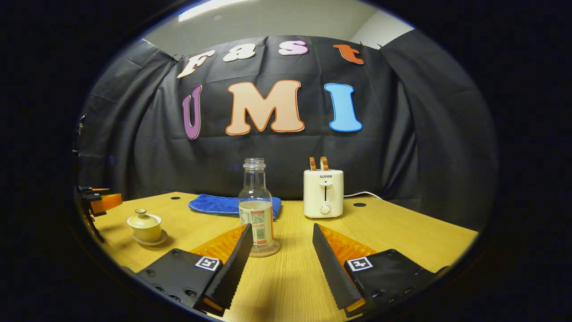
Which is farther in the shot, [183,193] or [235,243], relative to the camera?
[183,193]

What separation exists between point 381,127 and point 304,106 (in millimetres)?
401

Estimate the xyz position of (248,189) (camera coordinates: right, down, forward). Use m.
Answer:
(-0.061, 0.047, 0.229)

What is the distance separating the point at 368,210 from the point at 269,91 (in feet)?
2.361

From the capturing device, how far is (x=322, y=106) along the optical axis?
1.958 ft

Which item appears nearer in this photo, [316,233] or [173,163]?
[316,233]

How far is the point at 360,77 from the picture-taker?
1.865ft

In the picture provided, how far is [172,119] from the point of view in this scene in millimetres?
677

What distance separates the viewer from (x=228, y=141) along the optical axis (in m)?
0.650

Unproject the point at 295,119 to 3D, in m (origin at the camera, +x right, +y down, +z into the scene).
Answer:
(0.045, -0.232, 0.610)

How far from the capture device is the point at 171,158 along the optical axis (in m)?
0.688

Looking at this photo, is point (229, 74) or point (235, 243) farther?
point (229, 74)

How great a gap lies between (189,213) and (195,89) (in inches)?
30.92

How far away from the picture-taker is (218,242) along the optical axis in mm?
95

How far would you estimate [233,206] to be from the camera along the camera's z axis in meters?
0.446

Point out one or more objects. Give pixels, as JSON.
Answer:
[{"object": "table", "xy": [286, 286]}, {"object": "ceiling light strip", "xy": [214, 4]}]

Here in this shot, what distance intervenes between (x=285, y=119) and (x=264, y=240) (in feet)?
1.813

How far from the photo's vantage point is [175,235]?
234mm
